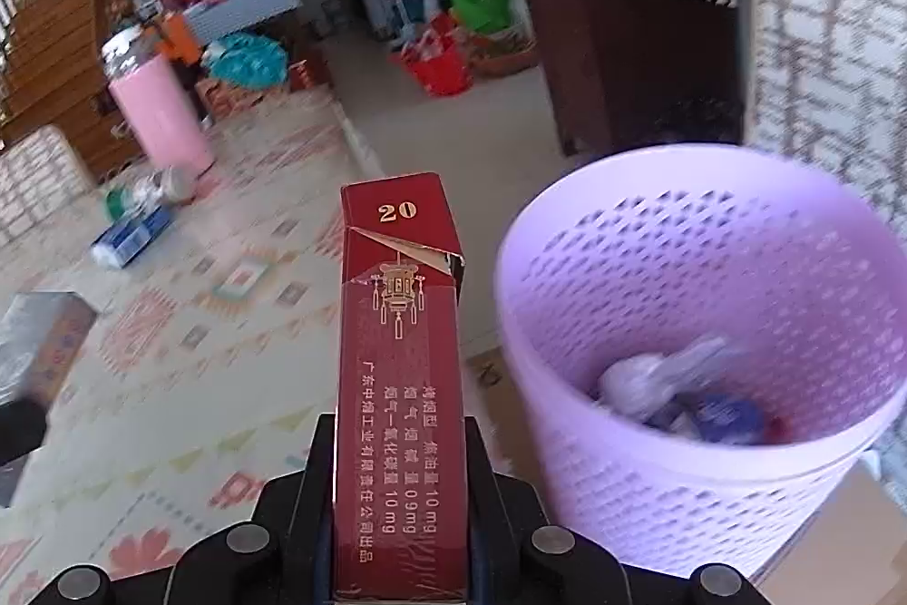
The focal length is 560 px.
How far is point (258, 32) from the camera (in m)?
2.751
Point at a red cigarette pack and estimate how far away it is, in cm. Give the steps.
Location: (398, 415)
Endpoints: (339, 388), (459, 387)
Size in pixels = sqrt((459 - 339)^2 + (388 - 387)^2) = 120 px
Physical size: about 2.2 cm
Depth = focal length * physical size / size in pixels = 560 * 2.2 / 120 = 10.3 cm
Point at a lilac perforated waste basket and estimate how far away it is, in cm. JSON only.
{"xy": [655, 248], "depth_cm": 32.7}
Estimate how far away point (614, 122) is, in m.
1.408
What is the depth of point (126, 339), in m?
0.378
